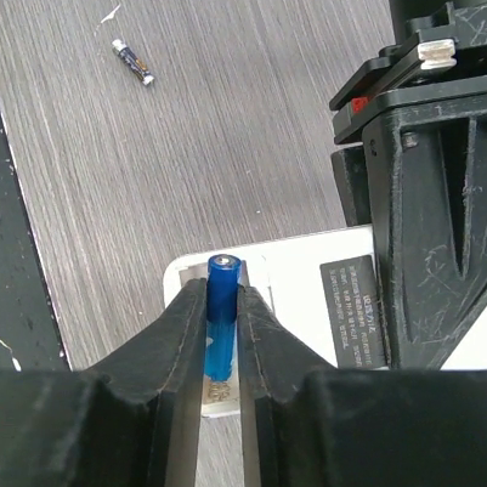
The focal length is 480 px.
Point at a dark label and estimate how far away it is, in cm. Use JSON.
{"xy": [350, 279], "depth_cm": 15.2}
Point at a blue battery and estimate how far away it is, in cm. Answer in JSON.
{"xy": [222, 265], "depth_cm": 13.6}
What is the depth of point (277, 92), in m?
0.414
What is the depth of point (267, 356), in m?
0.087
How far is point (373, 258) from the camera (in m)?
0.152
